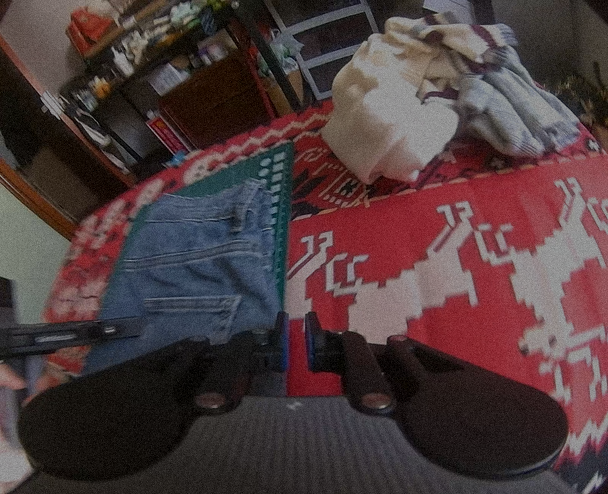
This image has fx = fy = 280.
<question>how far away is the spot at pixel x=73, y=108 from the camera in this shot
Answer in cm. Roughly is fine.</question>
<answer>114 cm</answer>
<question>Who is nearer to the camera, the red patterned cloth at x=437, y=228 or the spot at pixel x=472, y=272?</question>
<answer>The spot at pixel x=472, y=272</answer>
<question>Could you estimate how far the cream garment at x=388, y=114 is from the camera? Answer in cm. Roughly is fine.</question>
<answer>18 cm</answer>
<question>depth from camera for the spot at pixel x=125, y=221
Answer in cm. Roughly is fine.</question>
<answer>45 cm</answer>
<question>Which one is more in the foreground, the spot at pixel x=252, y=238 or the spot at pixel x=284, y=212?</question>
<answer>The spot at pixel x=252, y=238</answer>
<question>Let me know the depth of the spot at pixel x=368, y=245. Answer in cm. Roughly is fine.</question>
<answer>21 cm</answer>
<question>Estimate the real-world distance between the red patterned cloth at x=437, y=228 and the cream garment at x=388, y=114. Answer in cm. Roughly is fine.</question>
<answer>9 cm</answer>
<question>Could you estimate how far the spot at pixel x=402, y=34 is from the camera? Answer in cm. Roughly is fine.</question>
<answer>20 cm</answer>
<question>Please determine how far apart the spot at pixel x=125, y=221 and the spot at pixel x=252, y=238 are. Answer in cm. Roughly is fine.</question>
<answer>35 cm</answer>
